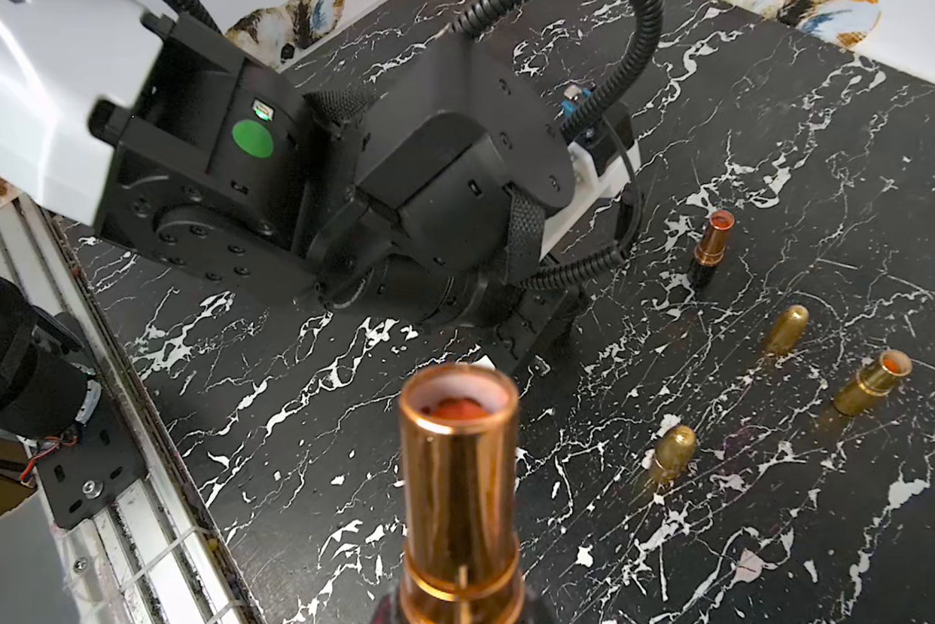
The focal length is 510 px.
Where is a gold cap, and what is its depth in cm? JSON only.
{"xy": [464, 592], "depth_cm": 7.1}
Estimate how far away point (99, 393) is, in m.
0.434
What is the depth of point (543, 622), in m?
0.082
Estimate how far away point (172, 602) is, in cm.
35.9
